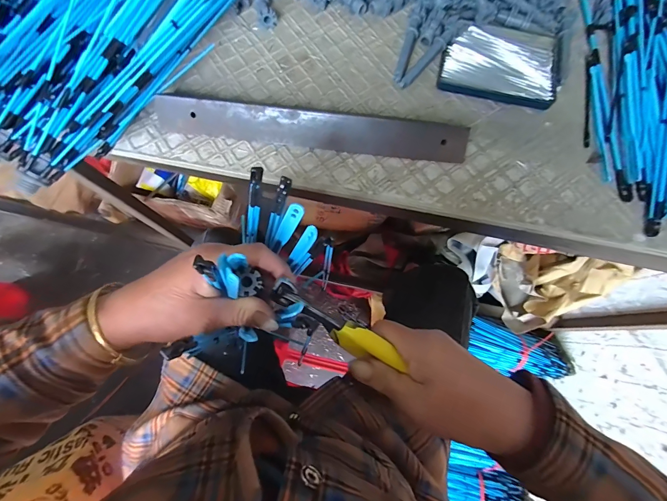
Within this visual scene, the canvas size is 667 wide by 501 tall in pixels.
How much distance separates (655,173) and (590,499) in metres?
0.31

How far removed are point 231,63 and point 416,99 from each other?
0.21 m

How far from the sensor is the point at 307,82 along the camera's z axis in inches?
13.98

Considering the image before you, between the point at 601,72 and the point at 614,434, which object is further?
the point at 614,434

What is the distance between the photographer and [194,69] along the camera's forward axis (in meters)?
0.35

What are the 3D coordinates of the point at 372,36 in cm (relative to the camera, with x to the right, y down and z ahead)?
(4.6, -25.3, 37.4)

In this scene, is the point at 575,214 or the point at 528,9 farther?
the point at 528,9

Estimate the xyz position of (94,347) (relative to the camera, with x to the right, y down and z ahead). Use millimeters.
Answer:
(-164, 67, 217)

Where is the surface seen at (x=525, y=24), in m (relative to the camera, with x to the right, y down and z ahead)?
(0.221, -0.259, 0.364)

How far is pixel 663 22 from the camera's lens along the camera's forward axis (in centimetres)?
33.7

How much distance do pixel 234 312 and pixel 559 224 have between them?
32.0 centimetres

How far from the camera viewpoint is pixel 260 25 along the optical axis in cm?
37.4

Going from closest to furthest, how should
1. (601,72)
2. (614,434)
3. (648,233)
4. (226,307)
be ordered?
(226,307) → (648,233) → (601,72) → (614,434)

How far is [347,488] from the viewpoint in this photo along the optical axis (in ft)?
0.63

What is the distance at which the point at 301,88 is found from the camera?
354 millimetres

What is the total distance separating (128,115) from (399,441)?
462 millimetres

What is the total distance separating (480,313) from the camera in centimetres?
91.3

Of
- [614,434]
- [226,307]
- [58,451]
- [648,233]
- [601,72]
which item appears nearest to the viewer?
[226,307]

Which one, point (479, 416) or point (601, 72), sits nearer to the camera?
point (479, 416)

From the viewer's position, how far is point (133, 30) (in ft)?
0.97

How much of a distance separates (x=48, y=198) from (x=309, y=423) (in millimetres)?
1055

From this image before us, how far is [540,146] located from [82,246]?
1.26 metres

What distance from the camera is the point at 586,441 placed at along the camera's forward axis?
191 millimetres
